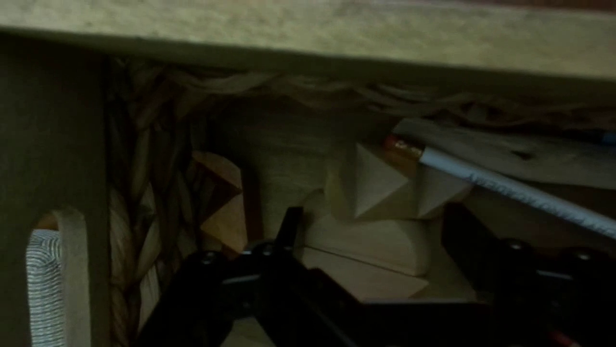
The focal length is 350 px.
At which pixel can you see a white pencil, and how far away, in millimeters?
(509, 188), 146 millimeters

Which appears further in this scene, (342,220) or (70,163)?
(342,220)

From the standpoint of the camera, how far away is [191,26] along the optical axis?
0.073m

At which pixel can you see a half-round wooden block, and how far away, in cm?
(370,246), 16.1 cm

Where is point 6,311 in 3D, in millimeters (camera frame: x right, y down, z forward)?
(-79, 35, 92)

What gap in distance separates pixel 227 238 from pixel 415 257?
0.088 metres

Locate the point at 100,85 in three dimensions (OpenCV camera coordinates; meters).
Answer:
(-0.074, -0.032, 0.125)

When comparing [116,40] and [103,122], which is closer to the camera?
[116,40]

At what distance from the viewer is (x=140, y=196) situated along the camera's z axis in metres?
0.144

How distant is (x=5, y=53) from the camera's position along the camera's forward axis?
8.9 cm

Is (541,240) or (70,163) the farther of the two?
(541,240)

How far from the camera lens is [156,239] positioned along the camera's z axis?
15.0 centimetres

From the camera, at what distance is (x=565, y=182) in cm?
14.9

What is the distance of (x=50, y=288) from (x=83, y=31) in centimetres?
40.9

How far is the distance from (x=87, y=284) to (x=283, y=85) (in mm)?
98

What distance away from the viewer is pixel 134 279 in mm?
142

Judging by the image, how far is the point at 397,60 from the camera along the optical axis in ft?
0.226

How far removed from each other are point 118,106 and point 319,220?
0.096 metres

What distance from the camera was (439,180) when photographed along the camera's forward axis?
0.155 meters
